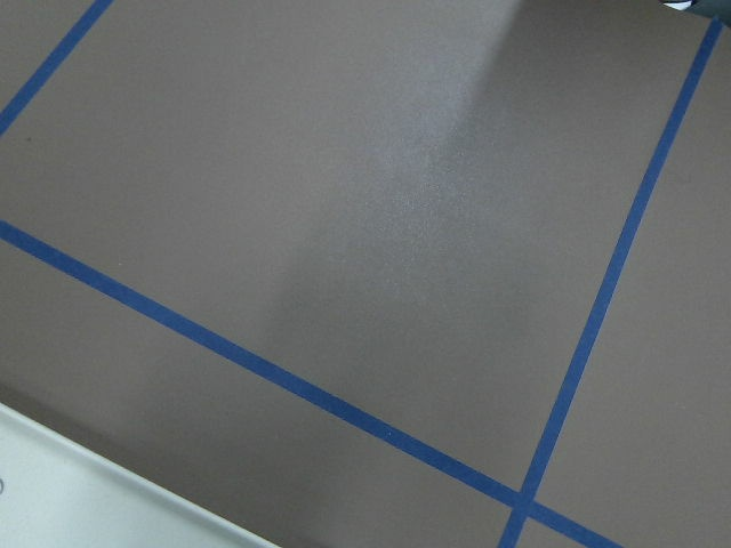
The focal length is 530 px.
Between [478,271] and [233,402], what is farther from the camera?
[478,271]

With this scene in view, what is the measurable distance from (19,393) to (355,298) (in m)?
0.202

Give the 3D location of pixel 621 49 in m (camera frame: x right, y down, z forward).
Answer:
(0.199, -0.173, 0.408)

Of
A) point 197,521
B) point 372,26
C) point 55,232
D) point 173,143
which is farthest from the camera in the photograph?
point 372,26

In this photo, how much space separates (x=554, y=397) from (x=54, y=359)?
307mm

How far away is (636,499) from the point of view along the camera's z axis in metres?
0.331

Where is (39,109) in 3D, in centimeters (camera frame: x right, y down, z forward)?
(-21.1, -10.5, 33.9)

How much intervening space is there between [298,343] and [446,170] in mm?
155

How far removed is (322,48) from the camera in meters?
0.375

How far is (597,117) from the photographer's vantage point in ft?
1.284

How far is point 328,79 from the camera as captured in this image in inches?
14.58

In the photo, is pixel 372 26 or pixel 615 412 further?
pixel 372 26

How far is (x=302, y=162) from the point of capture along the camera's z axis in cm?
35.4

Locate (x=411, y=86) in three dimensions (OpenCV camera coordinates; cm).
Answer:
(3.3, -13.3, 37.8)

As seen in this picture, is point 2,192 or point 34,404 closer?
point 34,404

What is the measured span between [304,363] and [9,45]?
287mm

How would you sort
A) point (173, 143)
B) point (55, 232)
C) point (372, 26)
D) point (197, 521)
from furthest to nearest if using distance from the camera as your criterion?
point (372, 26) > point (173, 143) > point (55, 232) > point (197, 521)

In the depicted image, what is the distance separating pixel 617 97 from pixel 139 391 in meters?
0.391

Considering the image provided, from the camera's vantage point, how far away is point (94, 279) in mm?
320

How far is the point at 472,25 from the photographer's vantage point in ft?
1.298

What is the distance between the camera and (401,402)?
1.072 ft

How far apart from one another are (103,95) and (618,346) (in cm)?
38.1

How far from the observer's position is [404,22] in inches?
15.31
